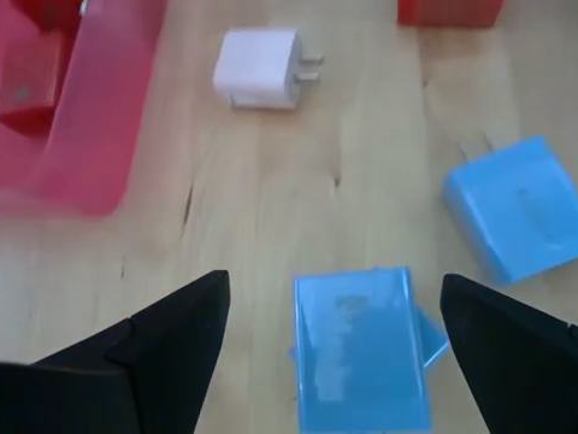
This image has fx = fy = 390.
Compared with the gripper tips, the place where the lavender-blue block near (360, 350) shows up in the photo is lower.
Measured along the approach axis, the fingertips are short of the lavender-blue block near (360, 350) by 0.6 in.
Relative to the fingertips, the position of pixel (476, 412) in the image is lower.
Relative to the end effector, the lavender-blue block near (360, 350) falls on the right.
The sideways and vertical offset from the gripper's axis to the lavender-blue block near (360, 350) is 0.5 in to the right and 1.3 in down.
